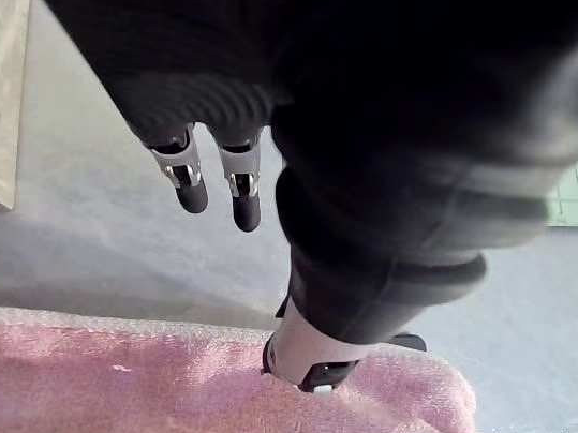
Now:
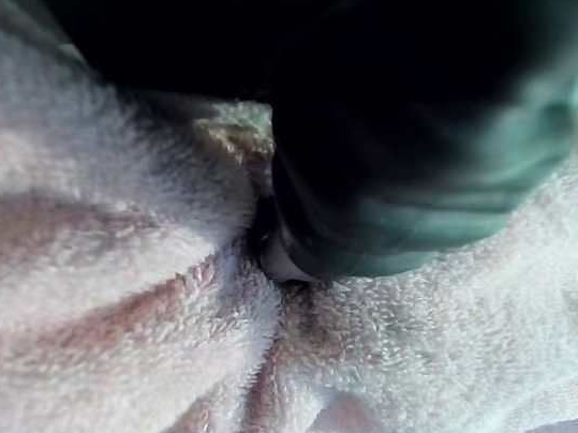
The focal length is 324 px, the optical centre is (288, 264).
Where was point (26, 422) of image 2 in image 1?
out of view
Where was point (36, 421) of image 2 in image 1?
out of view
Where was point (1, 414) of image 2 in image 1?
out of view
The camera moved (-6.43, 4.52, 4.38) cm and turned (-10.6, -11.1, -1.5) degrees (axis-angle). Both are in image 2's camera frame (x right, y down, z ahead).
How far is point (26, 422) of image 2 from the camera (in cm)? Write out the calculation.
In image 1: out of view, so can't triangulate
Depth by eye ≈ 7.2 cm
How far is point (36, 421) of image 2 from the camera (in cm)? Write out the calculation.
In image 1: out of view, so can't triangulate
Depth by eye ≈ 7.2 cm
